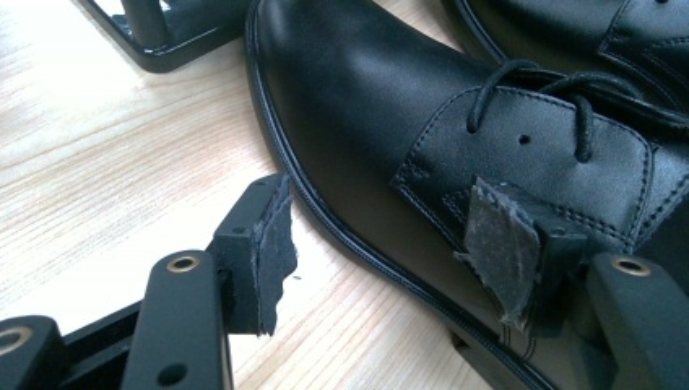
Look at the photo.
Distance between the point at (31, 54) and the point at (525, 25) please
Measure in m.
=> approx. 0.293m
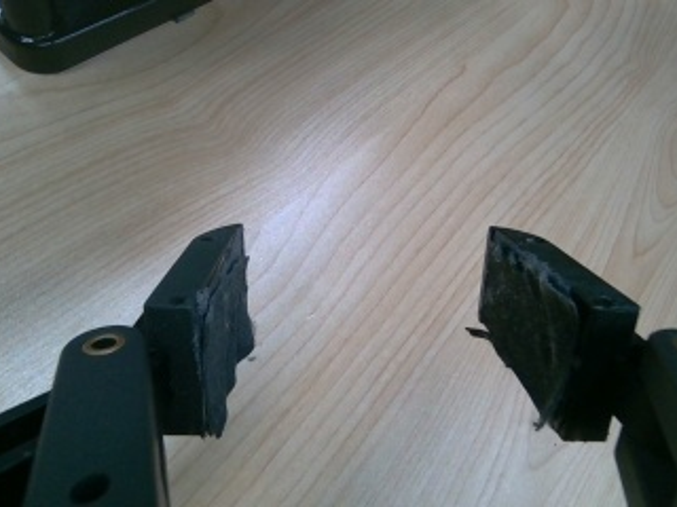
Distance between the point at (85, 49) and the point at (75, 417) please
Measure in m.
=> approx. 0.164m
